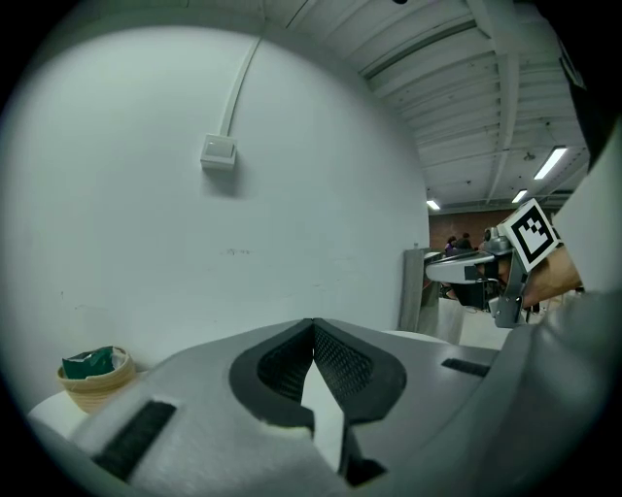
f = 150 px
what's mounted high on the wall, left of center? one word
Switch
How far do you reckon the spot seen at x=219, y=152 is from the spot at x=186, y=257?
Around 281 mm
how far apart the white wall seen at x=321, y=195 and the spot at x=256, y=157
Around 267 mm
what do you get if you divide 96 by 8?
12
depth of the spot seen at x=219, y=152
Around 301 mm
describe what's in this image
A fisheye view past a gripper's black fingers shows a white wall with a light switch, a tan container holding a green packet at lower left, and a room with ceiling lights and people in the background at right.
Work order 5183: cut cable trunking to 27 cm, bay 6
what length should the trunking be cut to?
The trunking should be cut to 27 cm.
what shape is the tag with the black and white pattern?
Square, tilted like a diamond
